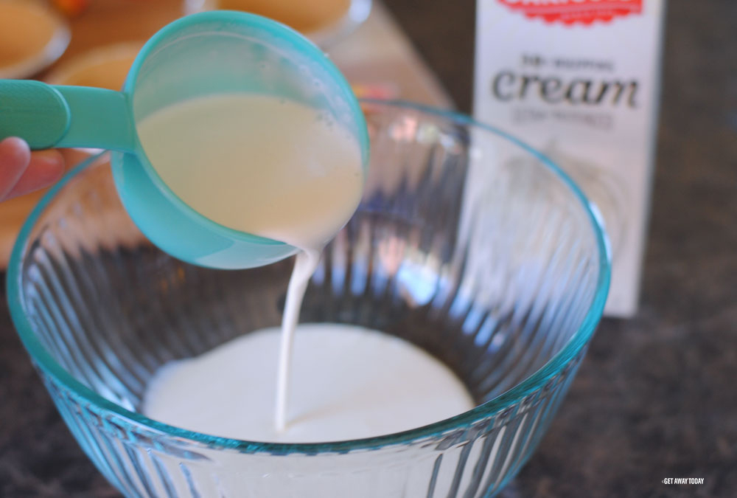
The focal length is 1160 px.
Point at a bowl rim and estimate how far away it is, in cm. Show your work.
Pixel: (347, 444)
Edges: (33, 360), (603, 302)
Apparent size = √((603 − 33)² + (360 − 302)²) = 573 px
True size ≈ 21.0 cm
Depth = focal length × true size / apparent size = 1160 × 21.0 / 573 = 42.5 cm
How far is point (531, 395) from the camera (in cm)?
42.0
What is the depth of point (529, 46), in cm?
54.5
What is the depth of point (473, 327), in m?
0.575
